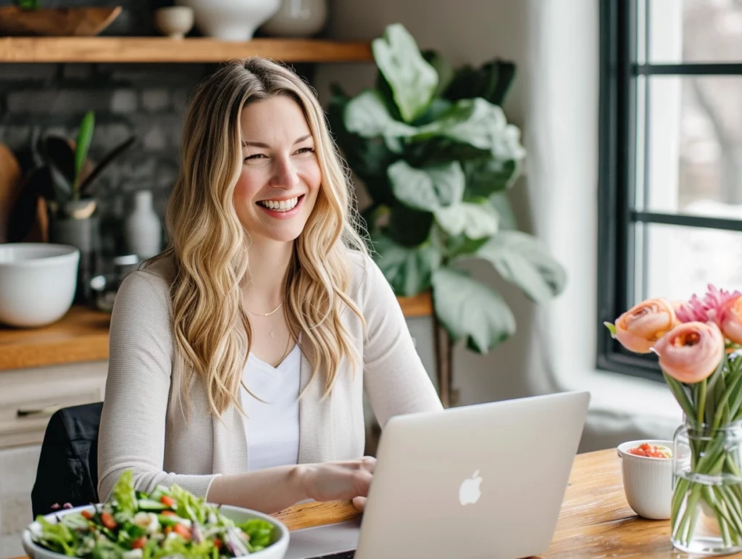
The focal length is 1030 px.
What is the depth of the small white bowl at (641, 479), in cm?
159.5
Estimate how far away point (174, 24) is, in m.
3.27
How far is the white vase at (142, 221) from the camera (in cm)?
334.0
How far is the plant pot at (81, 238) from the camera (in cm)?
319.5
